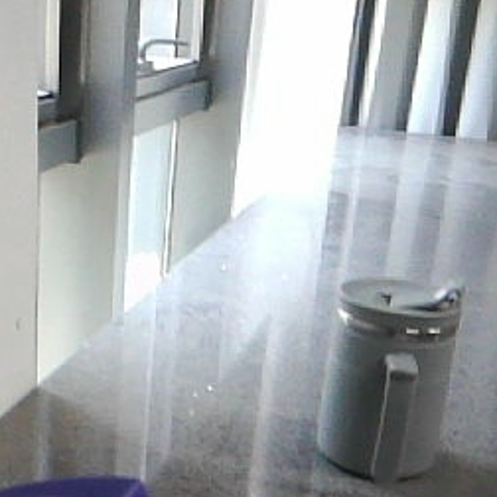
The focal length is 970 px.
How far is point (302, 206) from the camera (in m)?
1.464
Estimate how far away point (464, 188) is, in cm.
166.6
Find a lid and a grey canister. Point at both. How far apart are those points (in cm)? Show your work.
Lid: pixel (385, 302), depth ≈ 68.0 cm
Grey canister: pixel (381, 425), depth ≈ 66.1 cm
Difference across the image ≈ 8.4 cm
Depth difference = 68.0 − 66.1 = 1.9 cm
Distance = √(difference across the image² + depth difference²) = √(8.4² + 1.9²) = 8.6 cm
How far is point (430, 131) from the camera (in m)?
2.271
